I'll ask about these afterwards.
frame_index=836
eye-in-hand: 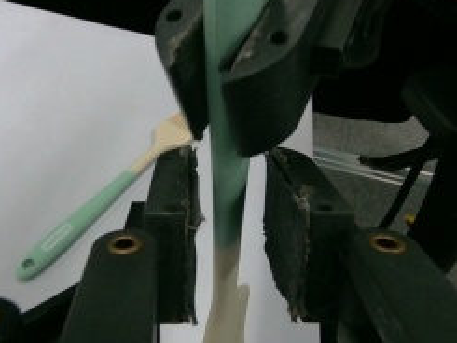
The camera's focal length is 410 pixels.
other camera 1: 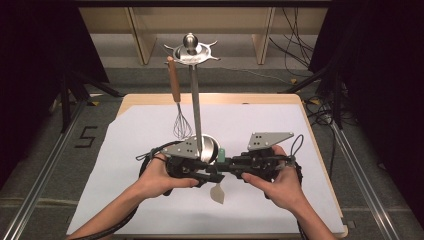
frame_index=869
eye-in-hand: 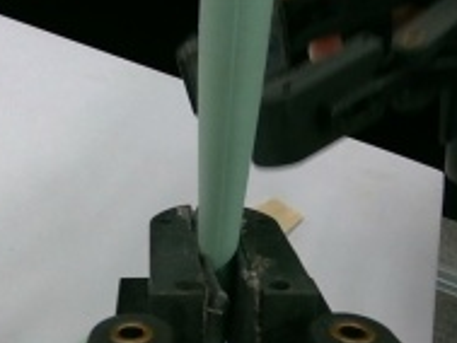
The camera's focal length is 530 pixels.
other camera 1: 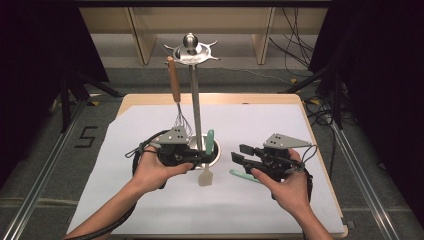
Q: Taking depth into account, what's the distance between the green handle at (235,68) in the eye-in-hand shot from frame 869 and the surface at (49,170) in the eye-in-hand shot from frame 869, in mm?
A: approx. 347 mm
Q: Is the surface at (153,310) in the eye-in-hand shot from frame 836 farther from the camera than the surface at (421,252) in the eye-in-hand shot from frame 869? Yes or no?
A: no
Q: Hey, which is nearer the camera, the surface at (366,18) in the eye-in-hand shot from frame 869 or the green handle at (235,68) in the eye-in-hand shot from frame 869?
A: the green handle at (235,68) in the eye-in-hand shot from frame 869
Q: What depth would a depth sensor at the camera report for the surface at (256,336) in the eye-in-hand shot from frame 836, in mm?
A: approx. 257 mm
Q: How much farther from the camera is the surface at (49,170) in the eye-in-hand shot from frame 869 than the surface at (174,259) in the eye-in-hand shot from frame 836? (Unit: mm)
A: 309 mm
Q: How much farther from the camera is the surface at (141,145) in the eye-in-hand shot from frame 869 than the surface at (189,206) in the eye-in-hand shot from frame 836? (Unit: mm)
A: 350 mm
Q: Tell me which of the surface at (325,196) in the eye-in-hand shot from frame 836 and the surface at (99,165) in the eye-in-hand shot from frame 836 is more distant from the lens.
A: the surface at (99,165) in the eye-in-hand shot from frame 836
